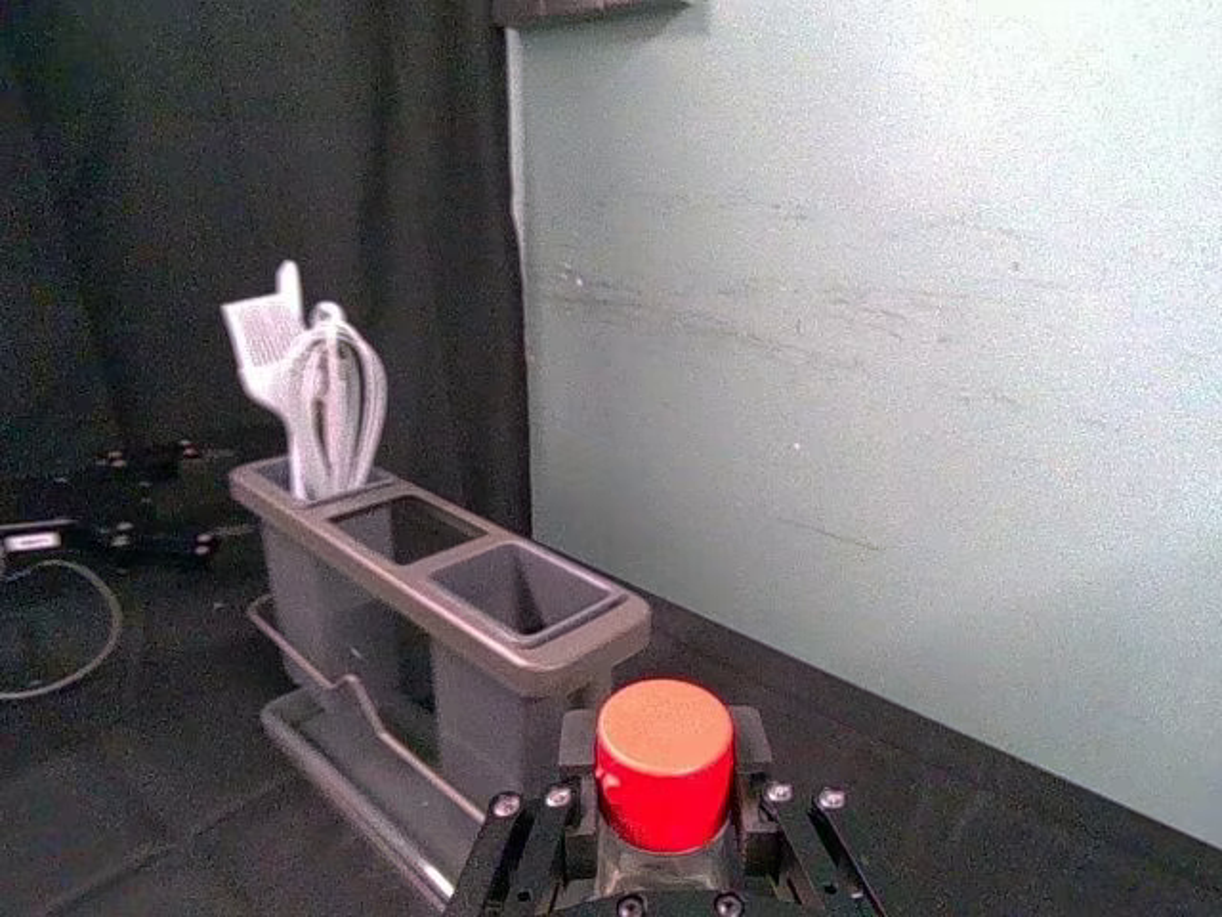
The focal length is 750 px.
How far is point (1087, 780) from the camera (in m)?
0.706
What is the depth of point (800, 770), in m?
0.421
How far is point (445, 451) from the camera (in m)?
1.067
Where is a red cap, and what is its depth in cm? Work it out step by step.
Pixel: (663, 746)
Opposite edges: (664, 681), (664, 853)
Span in pixels = 853 - 681 = 172 px
True span ≈ 3.1 cm
Depth = focal length × true span / span in pixels = 750 × 3.1 / 172 = 13.5 cm
